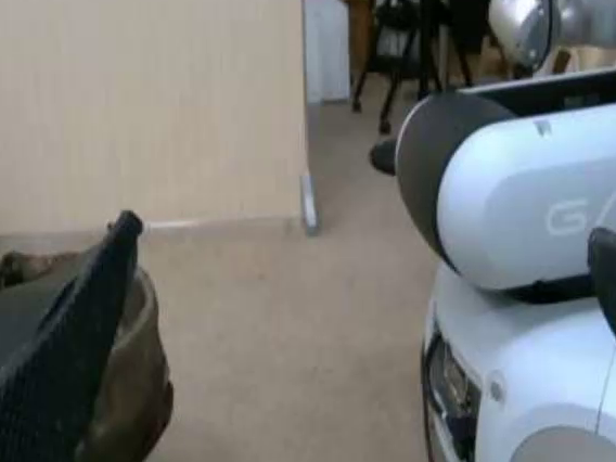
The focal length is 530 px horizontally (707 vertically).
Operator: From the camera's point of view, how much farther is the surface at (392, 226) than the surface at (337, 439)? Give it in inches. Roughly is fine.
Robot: Depth difference is 27 inches.
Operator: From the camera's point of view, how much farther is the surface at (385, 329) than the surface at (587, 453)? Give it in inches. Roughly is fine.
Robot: Depth difference is 22 inches.
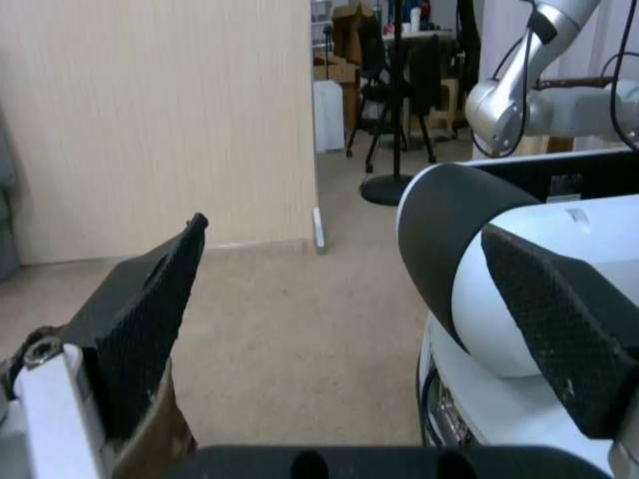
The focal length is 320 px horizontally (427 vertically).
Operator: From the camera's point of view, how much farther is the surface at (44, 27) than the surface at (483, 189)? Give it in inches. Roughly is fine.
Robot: Depth difference is 28 inches.
